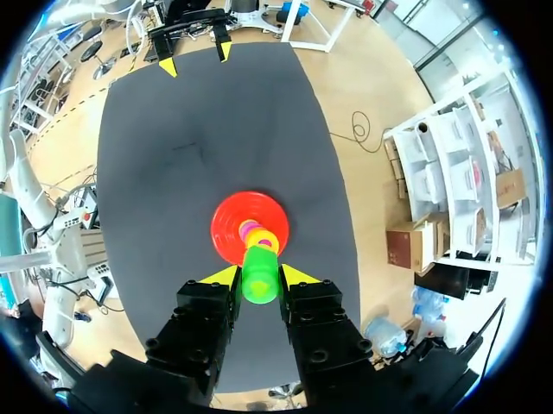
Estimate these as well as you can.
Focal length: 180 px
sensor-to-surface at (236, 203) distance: 393 millimeters
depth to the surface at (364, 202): 1257 millimeters
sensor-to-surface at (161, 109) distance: 400 millimeters
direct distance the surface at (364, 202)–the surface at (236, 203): 1184 millimeters
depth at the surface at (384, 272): 1252 millimeters
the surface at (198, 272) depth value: 390 millimeters
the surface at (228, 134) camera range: 417 millimeters
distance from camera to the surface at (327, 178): 437 millimeters
